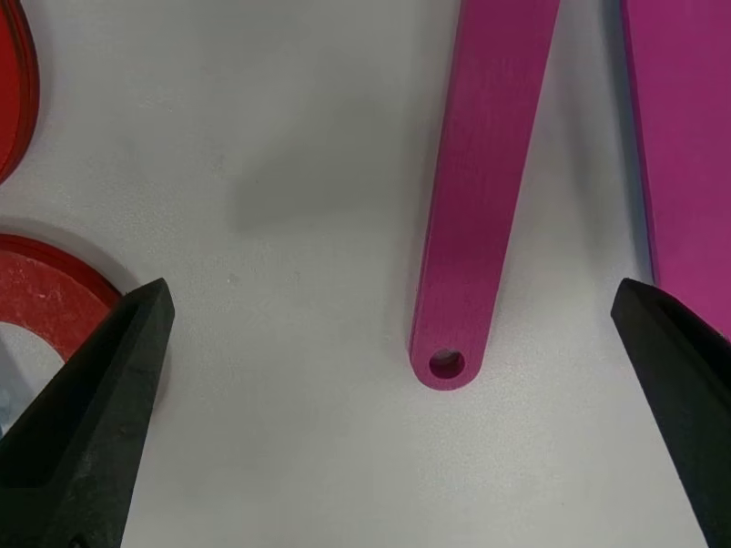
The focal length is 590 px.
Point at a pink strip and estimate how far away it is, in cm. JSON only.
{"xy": [457, 219], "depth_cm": 13.2}
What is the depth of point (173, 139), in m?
0.132
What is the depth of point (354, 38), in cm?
12.2
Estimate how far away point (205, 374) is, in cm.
16.0
